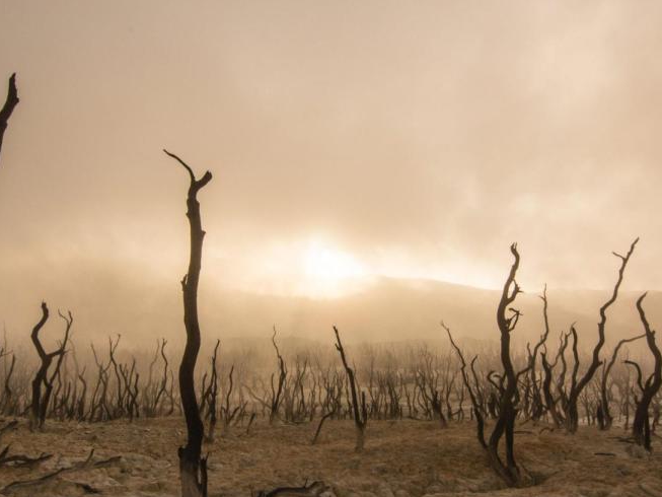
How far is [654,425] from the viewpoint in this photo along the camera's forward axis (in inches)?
409

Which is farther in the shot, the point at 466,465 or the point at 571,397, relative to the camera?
the point at 571,397

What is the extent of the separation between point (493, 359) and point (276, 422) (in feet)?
109

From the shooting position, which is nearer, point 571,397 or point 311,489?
point 311,489

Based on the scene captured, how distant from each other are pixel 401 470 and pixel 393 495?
858 millimetres

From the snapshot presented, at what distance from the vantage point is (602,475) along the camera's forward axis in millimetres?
6249

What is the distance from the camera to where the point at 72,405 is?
13.5 m

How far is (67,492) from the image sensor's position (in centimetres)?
541

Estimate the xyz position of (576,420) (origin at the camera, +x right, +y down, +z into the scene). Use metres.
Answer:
(5.26, 3.71, 10.04)

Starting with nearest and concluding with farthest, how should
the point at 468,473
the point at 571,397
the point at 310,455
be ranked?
the point at 468,473 < the point at 310,455 < the point at 571,397

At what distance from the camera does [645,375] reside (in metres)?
41.0

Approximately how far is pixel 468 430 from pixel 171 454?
653 cm

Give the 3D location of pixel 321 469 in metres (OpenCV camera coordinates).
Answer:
(-0.14, 3.37, 7.01)

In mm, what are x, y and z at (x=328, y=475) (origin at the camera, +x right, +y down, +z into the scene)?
(-33, 3279, 6647)

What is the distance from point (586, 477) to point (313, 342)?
206 feet

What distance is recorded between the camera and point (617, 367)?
3771 centimetres

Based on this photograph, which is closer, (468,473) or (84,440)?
(468,473)

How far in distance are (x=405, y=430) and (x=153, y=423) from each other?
662 cm

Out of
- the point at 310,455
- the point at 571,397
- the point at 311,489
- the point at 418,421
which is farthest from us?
the point at 418,421

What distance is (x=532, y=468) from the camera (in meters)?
7.09

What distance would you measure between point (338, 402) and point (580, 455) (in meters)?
8.24

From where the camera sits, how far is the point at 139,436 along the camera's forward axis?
383 inches

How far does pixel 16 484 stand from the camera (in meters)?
5.32
